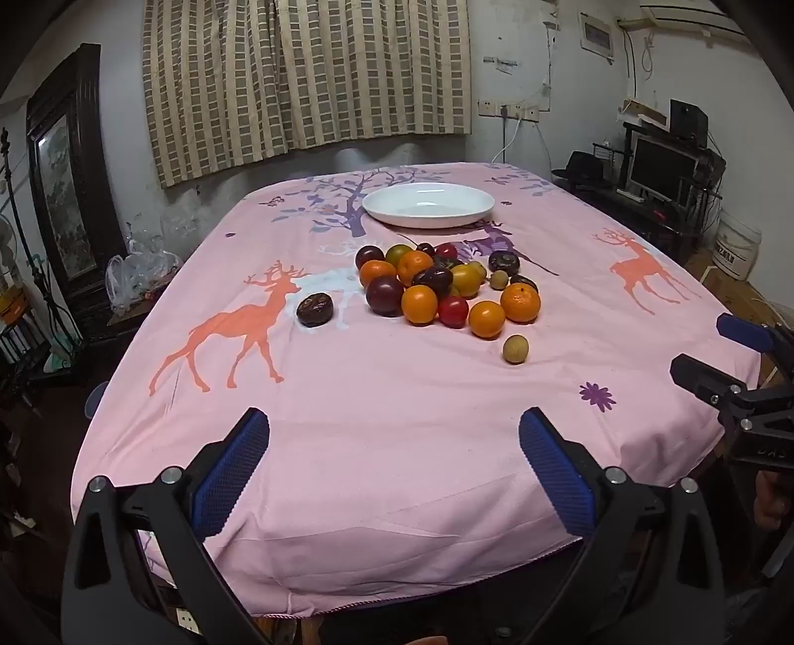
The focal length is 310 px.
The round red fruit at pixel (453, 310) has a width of 1.2 inches.
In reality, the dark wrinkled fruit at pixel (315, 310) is 1.7 inches wide.
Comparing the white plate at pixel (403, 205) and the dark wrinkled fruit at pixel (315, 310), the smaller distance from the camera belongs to the dark wrinkled fruit.
